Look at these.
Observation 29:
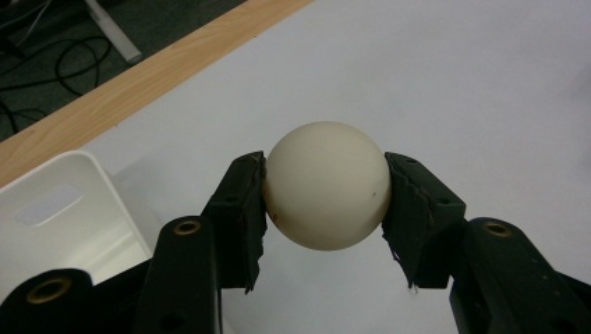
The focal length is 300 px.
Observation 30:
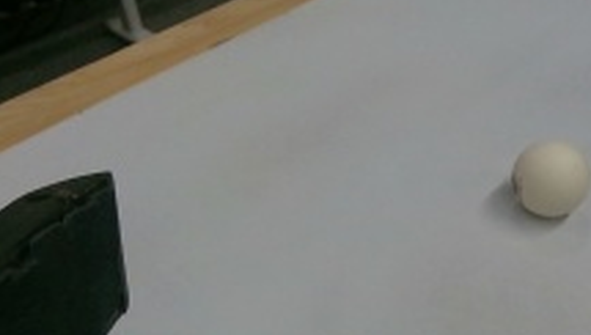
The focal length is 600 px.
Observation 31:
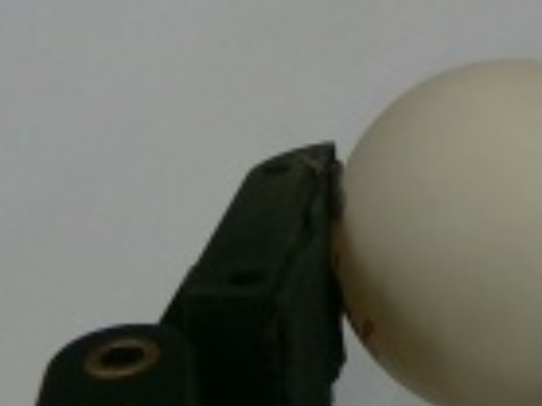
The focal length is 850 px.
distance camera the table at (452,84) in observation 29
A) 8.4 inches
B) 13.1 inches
B) 13.1 inches
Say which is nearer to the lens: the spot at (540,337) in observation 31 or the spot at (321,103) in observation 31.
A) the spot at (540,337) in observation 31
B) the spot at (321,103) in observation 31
A) the spot at (540,337) in observation 31
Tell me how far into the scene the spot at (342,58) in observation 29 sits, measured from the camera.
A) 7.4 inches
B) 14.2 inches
B) 14.2 inches
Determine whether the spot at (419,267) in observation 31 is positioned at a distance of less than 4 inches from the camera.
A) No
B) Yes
B) Yes
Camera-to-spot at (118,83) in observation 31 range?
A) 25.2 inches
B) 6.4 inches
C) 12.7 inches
C) 12.7 inches
